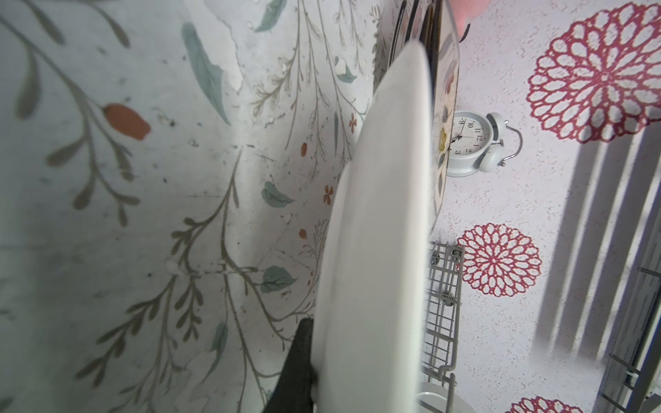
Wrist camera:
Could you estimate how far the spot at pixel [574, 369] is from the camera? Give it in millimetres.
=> 505 mm
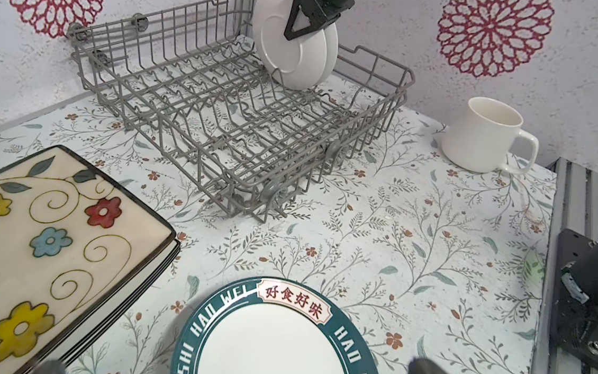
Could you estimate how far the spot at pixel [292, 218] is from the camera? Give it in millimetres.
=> 481 mm
